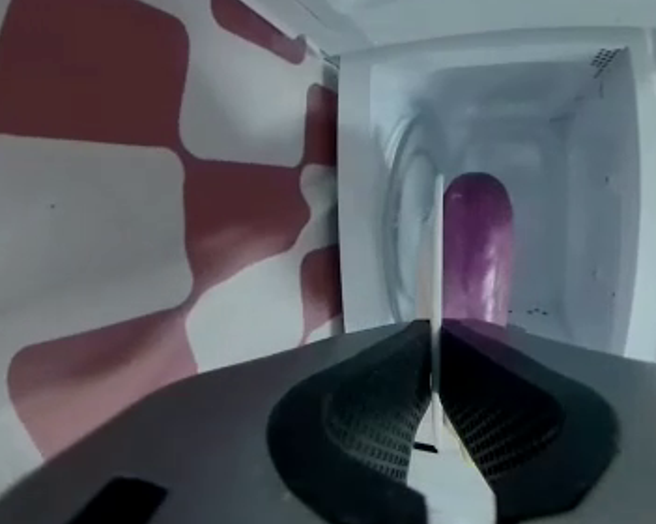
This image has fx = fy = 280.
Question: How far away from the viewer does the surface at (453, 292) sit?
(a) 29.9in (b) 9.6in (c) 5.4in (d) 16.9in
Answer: c

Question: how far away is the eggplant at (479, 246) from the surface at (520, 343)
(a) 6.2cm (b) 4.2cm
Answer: a

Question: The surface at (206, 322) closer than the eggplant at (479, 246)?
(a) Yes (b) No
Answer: b

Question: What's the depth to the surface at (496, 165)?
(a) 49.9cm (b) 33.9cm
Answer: b

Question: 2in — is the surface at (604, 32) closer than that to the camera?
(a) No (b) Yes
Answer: a

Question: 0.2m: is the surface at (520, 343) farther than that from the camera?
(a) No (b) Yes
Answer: a

